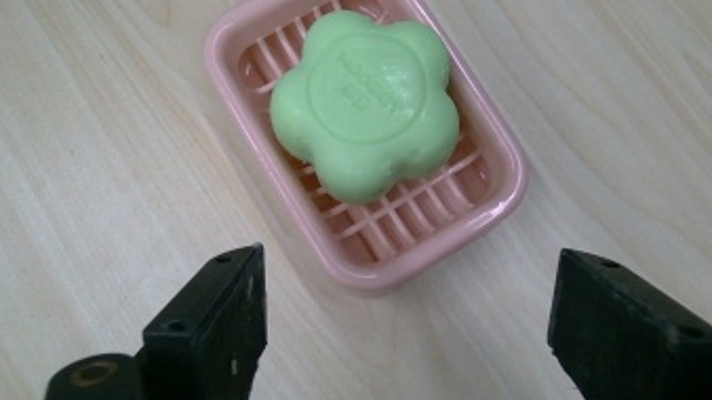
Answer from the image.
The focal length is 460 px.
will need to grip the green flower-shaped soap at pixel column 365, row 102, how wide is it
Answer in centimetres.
approximately 6 centimetres
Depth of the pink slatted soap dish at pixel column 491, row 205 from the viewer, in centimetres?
approximately 17 centimetres
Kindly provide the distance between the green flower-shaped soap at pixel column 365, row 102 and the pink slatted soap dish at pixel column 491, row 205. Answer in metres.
approximately 0.06 metres
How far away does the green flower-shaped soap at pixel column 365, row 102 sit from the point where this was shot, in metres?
approximately 0.15 metres
